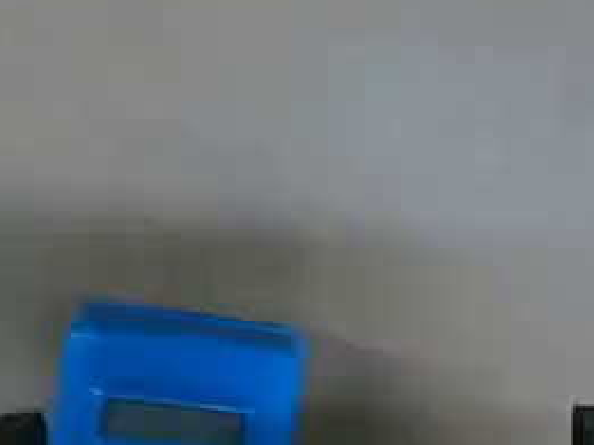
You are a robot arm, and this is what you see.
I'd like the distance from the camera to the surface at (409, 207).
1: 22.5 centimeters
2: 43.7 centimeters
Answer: 1
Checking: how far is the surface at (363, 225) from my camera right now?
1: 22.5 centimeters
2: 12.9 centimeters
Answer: 1
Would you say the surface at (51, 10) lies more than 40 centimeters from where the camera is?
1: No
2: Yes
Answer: 1
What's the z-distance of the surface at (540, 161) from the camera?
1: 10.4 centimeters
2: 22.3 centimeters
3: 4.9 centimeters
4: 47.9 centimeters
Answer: 2
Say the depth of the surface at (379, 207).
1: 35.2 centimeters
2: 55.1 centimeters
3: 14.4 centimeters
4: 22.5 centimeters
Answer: 4
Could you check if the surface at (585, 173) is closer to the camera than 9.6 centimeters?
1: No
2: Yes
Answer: 1
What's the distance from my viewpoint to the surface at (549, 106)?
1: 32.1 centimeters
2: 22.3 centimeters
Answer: 2
